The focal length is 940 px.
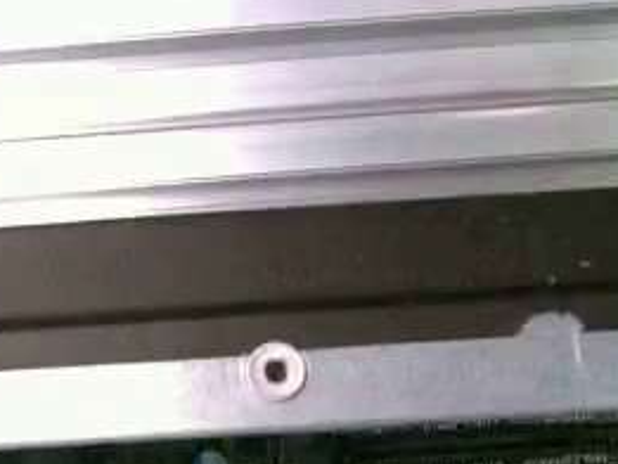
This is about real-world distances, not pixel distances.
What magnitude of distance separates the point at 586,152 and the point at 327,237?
7.66 inches

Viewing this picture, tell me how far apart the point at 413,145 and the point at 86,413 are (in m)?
0.19

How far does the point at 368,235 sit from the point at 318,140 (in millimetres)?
185

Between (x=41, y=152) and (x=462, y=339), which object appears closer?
(x=462, y=339)

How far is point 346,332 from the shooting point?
0.08 metres

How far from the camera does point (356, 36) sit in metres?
0.26

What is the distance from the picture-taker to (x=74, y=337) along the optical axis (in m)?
0.08

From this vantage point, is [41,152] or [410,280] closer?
[410,280]

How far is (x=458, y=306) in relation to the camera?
7.7cm

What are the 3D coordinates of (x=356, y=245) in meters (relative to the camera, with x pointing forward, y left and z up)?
(0.077, -0.004, -0.001)

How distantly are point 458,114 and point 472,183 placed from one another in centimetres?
1.9

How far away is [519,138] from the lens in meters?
0.26

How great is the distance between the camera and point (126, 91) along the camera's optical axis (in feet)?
0.87

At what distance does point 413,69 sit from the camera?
26.0 cm

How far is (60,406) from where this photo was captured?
7.9 centimetres

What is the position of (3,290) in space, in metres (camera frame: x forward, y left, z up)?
(0.081, 0.026, -0.005)

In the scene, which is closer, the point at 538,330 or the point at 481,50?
the point at 538,330

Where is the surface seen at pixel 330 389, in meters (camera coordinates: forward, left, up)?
(0.077, -0.002, -0.013)

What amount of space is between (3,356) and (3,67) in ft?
0.66

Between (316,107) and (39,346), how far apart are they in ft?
0.62

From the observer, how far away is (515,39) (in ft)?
0.85
